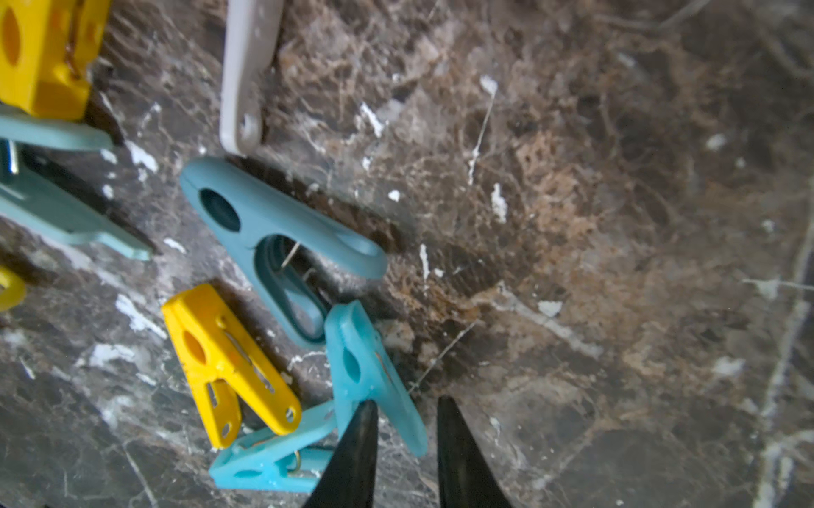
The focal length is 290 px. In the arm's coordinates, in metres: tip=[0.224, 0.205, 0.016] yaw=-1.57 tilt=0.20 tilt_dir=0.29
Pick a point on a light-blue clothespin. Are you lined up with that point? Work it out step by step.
Light-blue clothespin: at (365, 365)
Going straight down, the gripper lands at: (407, 414)
Offset right in the picture ≈ -0.013 m
Offset up in the picture ≈ 0.021 m
Picture right, in the arm's axes = (cos(yaw), sin(yaw)) = (cos(-1.57), sin(-1.57)) = (0.001, -1.000)
Picture up, in the arm's axes = (-sin(yaw), cos(yaw)) = (1.000, 0.001)
Move = offset right × picture right + offset up × picture up = -0.013 × (0.001, -1.000) + 0.021 × (1.000, 0.001) = (0.021, 0.013) m
Target = tip + move = (0.224, 0.205) + (0.021, 0.013) = (0.245, 0.218) m
Length of the move = √(0.021² + 0.013²) = 0.025 m
Lined up (within 0.02 m)? 0.025 ≥ 0.02, so no
